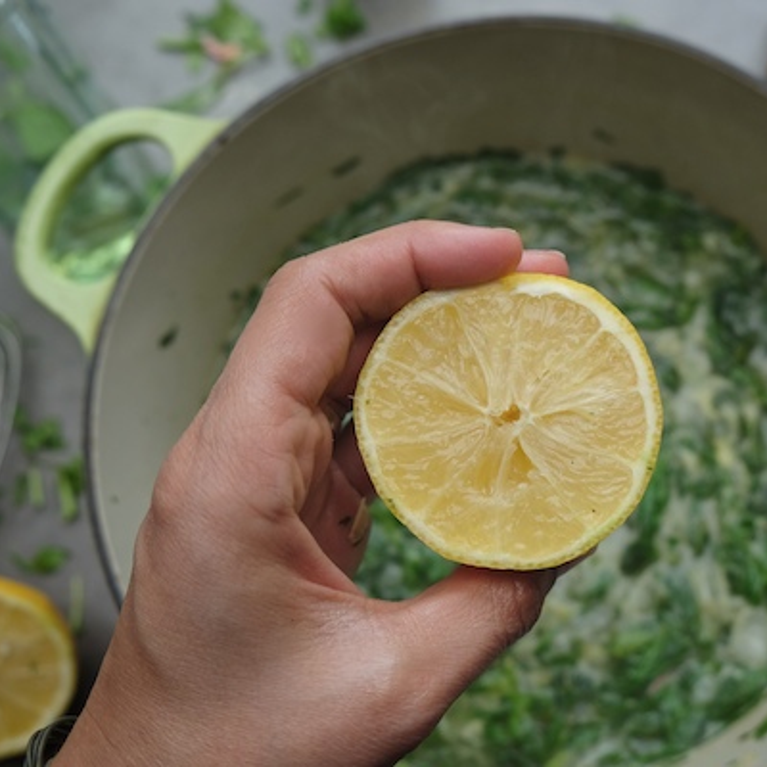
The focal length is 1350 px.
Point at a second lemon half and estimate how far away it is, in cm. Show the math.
Pixel: (511, 420)
Edges: (353, 417), (660, 420)
Size in the image = √((660 − 353)² + (420 − 417)²) = 307 px
True size ≈ 6.7 cm
Depth = focal length × true size / size in the image = 1350 × 6.7 / 307 = 29.5 cm
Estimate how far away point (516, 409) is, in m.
0.29
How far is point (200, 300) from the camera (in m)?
0.38
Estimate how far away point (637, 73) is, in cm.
37.7
